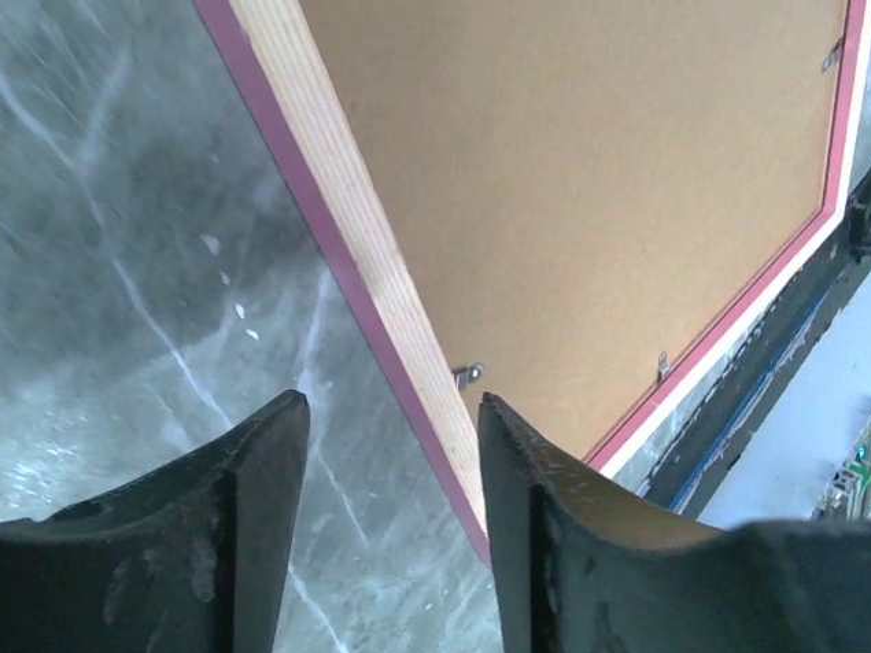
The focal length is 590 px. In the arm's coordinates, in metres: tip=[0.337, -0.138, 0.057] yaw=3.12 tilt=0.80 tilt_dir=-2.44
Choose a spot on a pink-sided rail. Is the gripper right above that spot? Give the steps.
Pink-sided rail: at (382, 349)
Where the gripper would land: (299, 338)
Gap right in the picture: about 0.024 m
Gap up in the picture: about -0.007 m
Picture right, in the arm's axes = (cos(yaw), sin(yaw)) = (cos(3.12), sin(3.12)) = (-1.000, 0.022)
Picture up, in the arm's axes = (-sin(yaw), cos(yaw)) = (-0.022, -1.000)
Move = gap right * picture right + gap up * picture up = 0.024 * (-1.000, 0.022) + (-0.007) * (-0.022, -1.000) = (-0.024, 0.008) m
Goal = tip + move = (0.337, -0.138) + (-0.024, 0.008) = (0.313, -0.130) m
Length of the move = sqrt((-0.024)^2 + 0.008^2) = 0.025 m
Lined up (within 0.02 m)? 0.025 >= 0.02, so no
